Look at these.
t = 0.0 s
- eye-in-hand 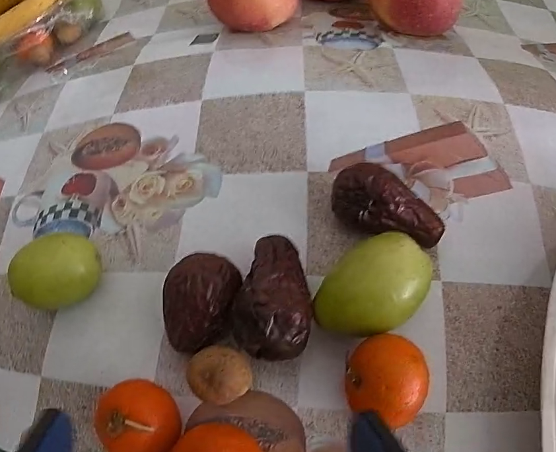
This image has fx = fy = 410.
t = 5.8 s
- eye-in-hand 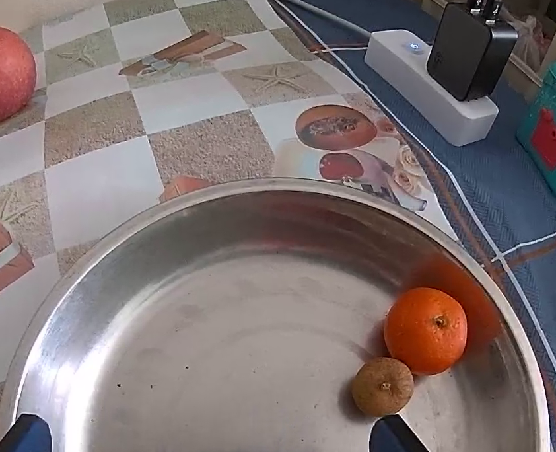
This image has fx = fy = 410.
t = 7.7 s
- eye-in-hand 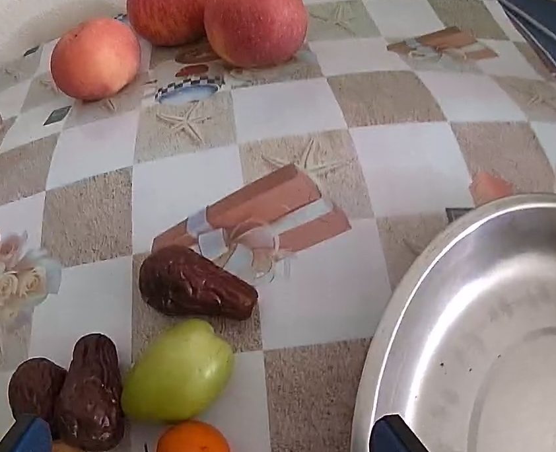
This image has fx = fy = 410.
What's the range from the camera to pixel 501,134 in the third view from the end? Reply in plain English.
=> It's 223 millimeters away.
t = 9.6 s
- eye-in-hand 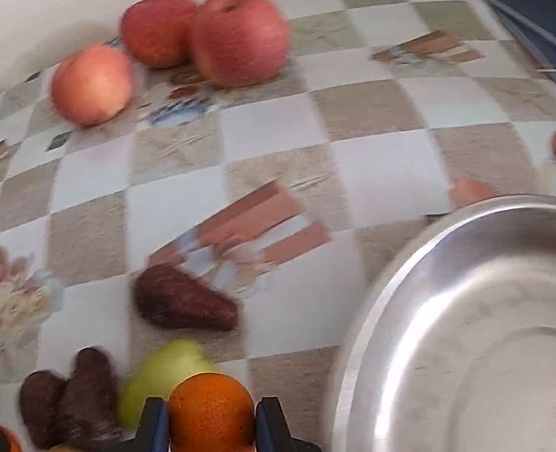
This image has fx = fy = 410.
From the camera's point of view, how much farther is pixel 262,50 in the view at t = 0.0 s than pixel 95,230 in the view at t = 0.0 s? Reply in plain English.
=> by 66 millimeters
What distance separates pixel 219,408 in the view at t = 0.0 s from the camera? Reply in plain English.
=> 162 millimeters from the camera.
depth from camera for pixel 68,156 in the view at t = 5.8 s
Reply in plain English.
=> 227 millimeters.
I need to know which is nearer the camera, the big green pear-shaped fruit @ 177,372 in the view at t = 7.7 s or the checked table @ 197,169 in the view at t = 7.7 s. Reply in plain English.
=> The big green pear-shaped fruit is the nearer one.
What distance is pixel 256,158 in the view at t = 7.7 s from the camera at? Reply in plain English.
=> That's 236 millimeters.
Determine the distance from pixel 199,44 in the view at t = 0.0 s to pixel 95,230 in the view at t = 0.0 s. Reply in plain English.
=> About 181 millimeters apart.
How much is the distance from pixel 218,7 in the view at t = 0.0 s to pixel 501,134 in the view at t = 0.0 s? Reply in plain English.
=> Roughly 222 millimeters in a straight line.
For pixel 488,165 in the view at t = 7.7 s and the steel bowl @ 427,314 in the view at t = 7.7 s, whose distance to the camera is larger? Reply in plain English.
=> Looks like pixel 488,165 in the view at t = 7.7 s.
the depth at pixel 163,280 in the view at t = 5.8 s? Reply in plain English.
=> Close to 184 millimeters.
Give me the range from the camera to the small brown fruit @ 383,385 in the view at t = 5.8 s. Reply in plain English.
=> The camera is 151 millimeters from the small brown fruit @ 383,385 in the view at t = 5.8 s.
